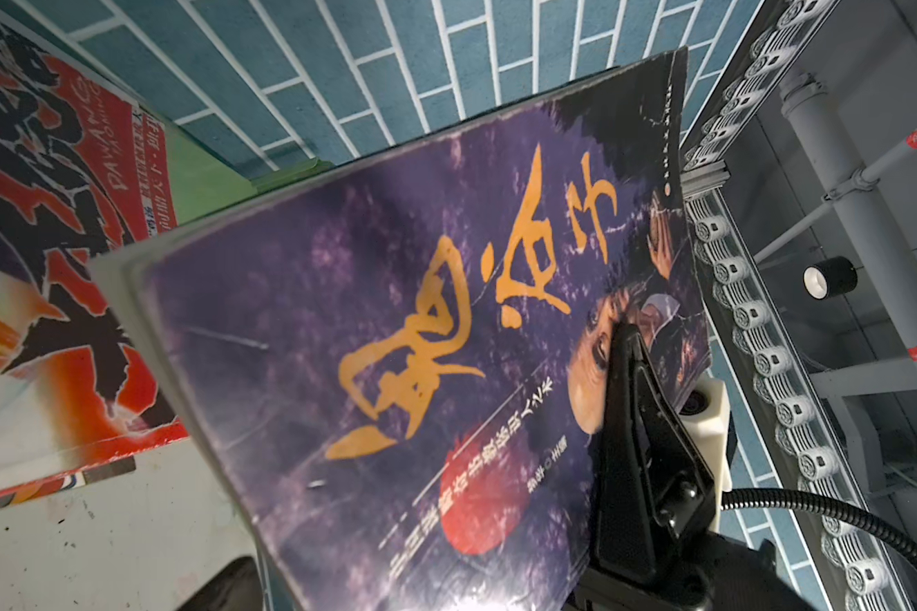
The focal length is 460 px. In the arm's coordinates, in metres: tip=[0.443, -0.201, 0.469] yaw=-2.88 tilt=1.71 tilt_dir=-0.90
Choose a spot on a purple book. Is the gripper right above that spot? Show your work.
Purple book: pixel (374, 324)
Spot straight below the gripper: (388, 609)
Error right in the picture ≈ -0.052 m
Error up in the picture ≈ 0.003 m
Picture right, in the arm's axes = (cos(yaw), sin(yaw)) = (cos(-2.88), sin(-2.88)) = (-0.966, -0.259)
Picture up, in the arm's axes = (-sin(yaw), cos(yaw)) = (0.259, -0.966)
Move = error right × picture right + error up × picture up = -0.052 × (-0.966, -0.259) + 0.003 × (0.259, -0.966) = (0.051, 0.011) m
New position = tip + move = (0.443, -0.201) + (0.051, 0.011) = (0.494, -0.190) m
Length of the move = √(0.051² + 0.011²) = 0.052 m
Lined up (within 0.02 m)? 0.052 ≥ 0.02, so no
